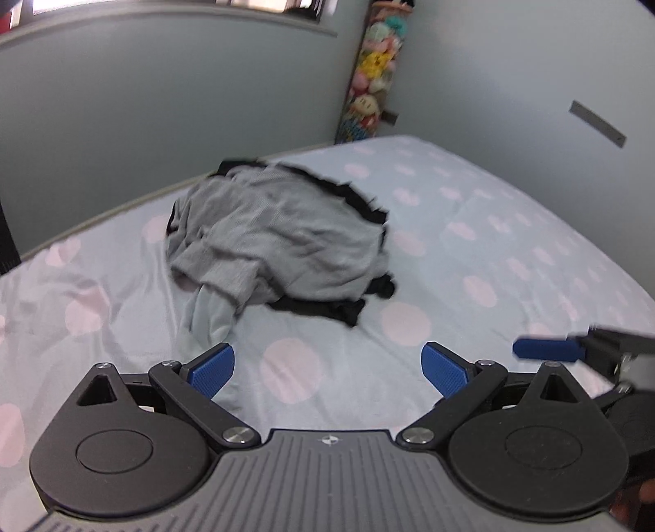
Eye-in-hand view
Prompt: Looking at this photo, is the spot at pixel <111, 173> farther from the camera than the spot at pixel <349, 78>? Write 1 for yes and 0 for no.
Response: 0

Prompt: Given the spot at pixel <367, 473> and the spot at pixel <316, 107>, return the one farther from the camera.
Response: the spot at pixel <316, 107>

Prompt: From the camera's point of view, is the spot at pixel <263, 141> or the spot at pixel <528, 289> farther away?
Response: the spot at pixel <263, 141>

